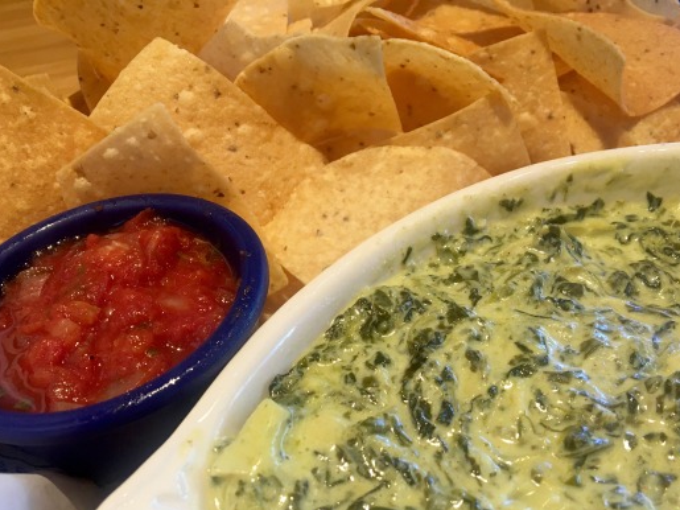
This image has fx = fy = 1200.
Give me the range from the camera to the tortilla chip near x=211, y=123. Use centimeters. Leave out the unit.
33.7
